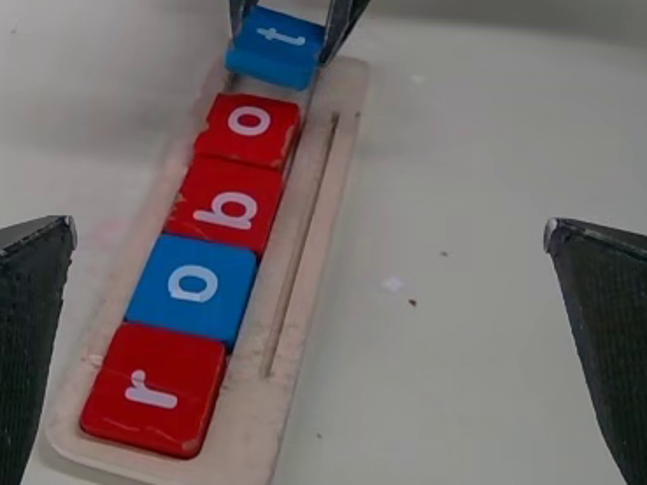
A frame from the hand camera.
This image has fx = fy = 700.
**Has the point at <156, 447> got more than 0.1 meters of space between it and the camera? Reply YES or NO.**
YES.

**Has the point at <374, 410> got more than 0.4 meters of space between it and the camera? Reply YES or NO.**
NO.

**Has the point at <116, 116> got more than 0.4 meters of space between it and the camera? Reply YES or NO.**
NO.

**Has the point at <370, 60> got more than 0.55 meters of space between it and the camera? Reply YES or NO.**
NO.

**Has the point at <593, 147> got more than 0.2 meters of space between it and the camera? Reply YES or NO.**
YES.

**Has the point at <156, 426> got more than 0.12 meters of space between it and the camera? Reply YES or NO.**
YES.

